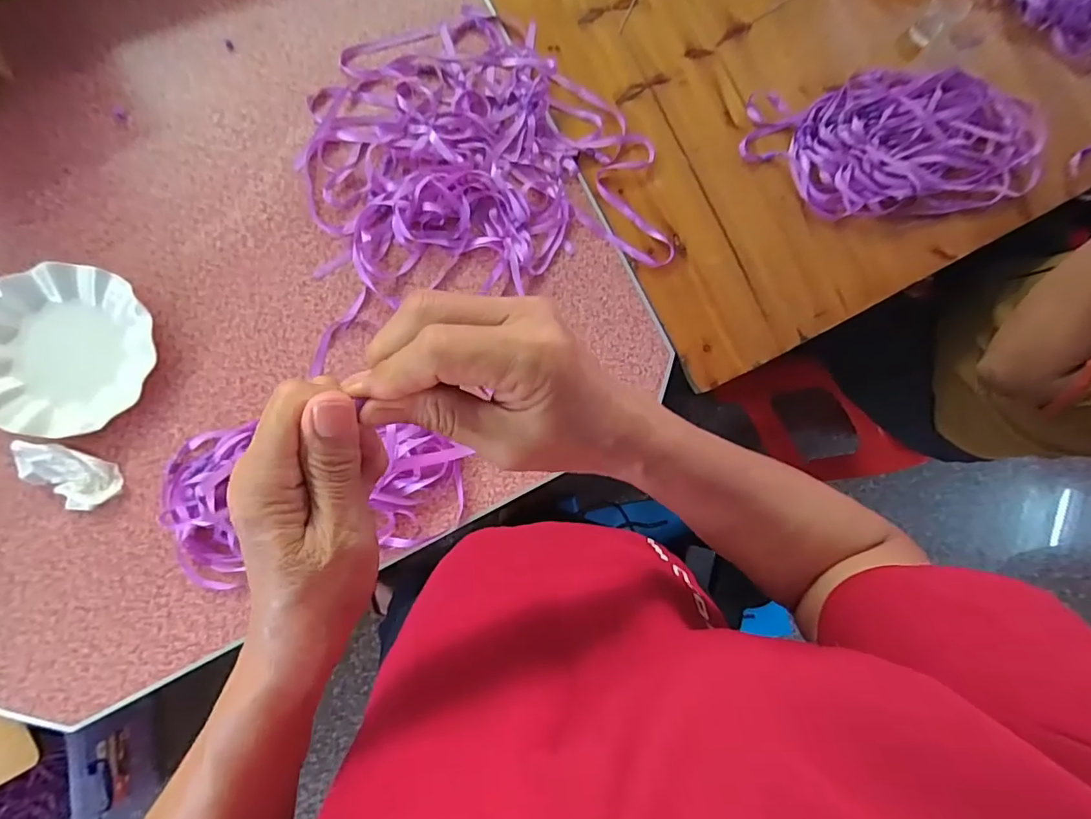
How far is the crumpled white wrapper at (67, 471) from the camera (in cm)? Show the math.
Opposite edges: (9, 447), (123, 488)
Physical size ≈ 12.9 cm
Apparent size = √((123 − 9)² + (488 − 447)²) = 121 px
Focal length ≈ 510 px
Distance from the camera = focal length × physical size ÷ apparent size = 510 × 12.9 ÷ 121 = 54.4 cm
